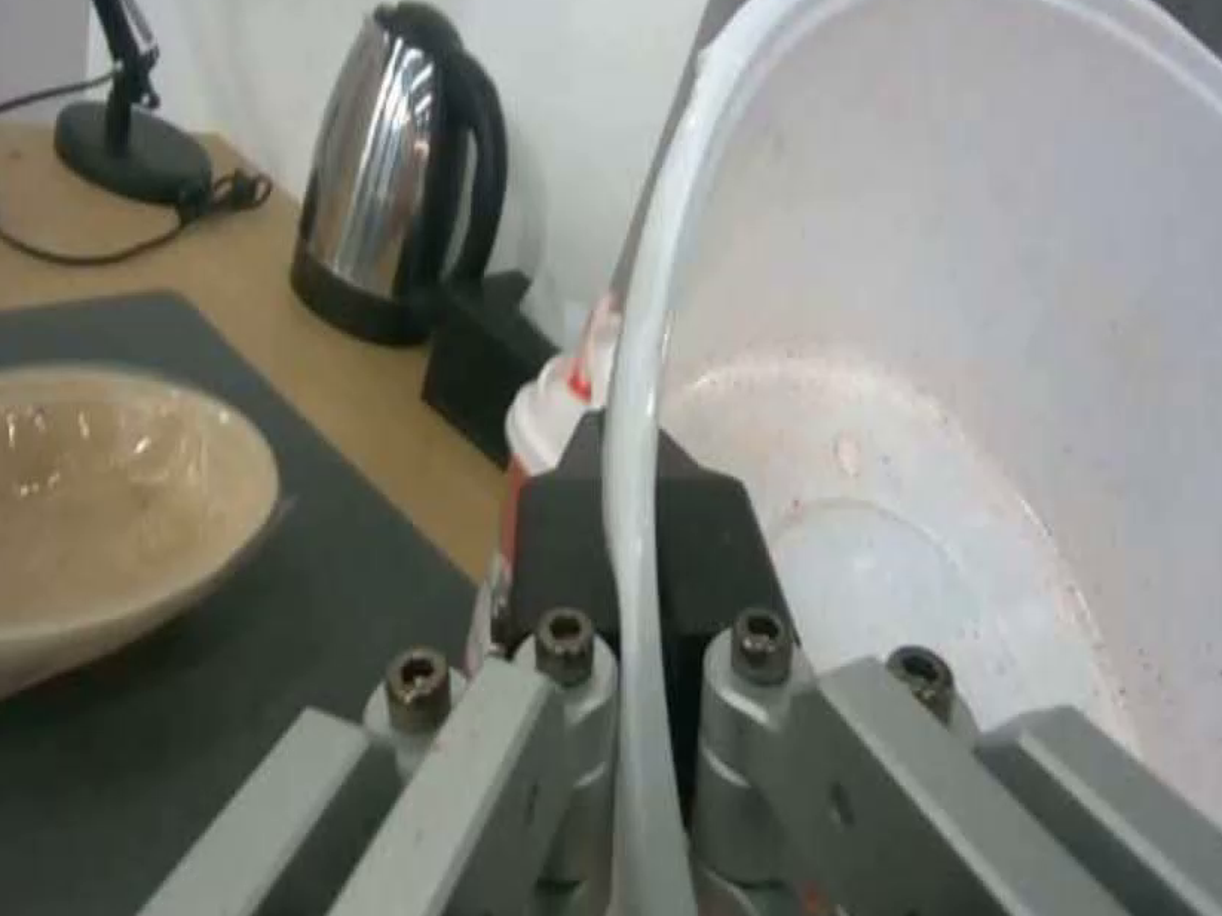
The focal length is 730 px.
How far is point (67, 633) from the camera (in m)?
0.300
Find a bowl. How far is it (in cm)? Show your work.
Pixel: (37, 514)
Opposite edges: (60, 365), (60, 671)
Size in the image = 671 - 365 = 306 px
Actual size: about 15.3 cm
Depth = focal length * actual size / size in the image = 730 * 15.3 / 306 = 36.5 cm
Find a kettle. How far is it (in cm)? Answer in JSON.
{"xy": [409, 98], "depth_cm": 66.0}
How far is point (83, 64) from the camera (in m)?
1.074
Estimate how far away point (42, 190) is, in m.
0.672
